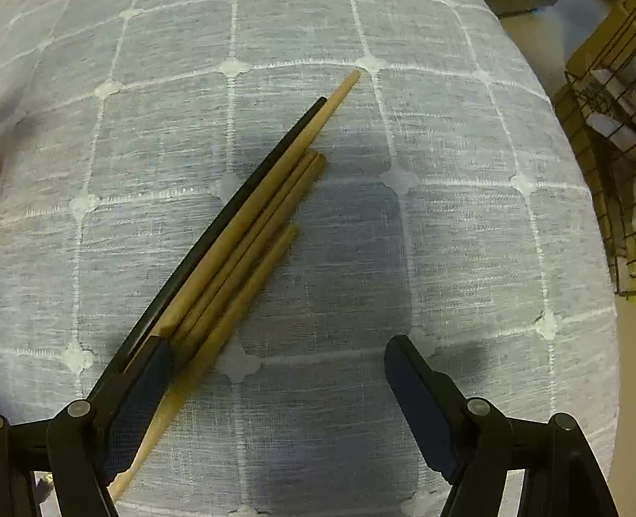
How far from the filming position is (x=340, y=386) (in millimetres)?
120

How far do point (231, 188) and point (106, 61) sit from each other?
0.123m

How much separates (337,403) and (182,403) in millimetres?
60

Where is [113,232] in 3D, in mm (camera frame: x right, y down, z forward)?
(-88, -11, 124)

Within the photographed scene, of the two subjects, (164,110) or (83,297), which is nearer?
(83,297)

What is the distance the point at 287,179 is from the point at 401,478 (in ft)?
0.438

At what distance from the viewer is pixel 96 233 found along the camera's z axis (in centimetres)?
12.3

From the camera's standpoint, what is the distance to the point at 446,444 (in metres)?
0.069

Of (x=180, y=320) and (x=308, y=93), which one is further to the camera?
(x=308, y=93)

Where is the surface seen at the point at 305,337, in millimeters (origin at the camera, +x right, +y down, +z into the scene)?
(-5, 30, 123)

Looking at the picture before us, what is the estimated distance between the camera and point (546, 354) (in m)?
0.127

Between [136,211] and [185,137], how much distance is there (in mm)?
40

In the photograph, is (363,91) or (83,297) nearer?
(83,297)

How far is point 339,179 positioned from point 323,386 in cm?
8.3

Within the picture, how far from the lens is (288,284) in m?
0.126

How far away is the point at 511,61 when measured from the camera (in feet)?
0.534

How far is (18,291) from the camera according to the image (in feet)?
0.369

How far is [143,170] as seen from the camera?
13.1 centimetres

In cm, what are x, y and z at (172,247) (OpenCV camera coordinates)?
(-5.8, -0.4, 12.5)

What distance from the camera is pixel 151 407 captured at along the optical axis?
0.086 metres

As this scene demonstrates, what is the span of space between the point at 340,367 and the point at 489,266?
3.08 inches
